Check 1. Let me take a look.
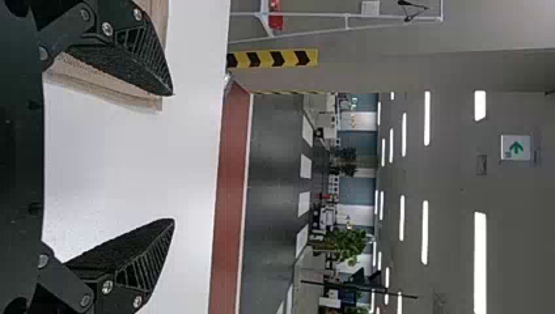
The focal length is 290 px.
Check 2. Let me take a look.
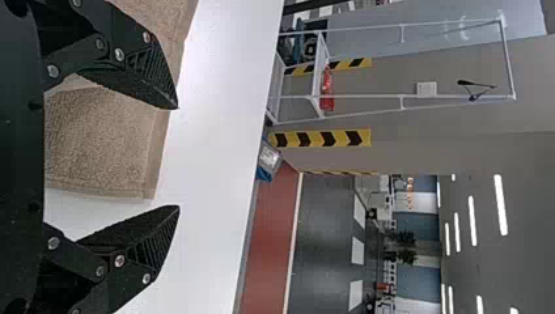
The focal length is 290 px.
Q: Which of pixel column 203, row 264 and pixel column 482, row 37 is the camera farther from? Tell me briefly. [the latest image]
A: The farther one is pixel column 482, row 37.
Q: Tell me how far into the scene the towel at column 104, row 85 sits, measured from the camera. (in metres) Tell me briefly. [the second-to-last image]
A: It's about 0.29 meters away.
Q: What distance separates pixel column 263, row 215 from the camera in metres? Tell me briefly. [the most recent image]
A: It's roughly 2.34 meters from the lens.
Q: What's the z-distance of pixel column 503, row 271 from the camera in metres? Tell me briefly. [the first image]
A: That's 2.96 meters.
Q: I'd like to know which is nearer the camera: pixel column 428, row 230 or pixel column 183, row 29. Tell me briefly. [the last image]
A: Pretty sure it's pixel column 183, row 29.
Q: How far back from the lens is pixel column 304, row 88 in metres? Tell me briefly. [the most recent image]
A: 2.32 meters, roughly.
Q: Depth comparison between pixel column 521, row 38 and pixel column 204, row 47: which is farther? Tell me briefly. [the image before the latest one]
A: Pixel column 521, row 38 is the farther one.
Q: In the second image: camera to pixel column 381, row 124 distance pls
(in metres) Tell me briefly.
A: It's about 1.94 meters away.
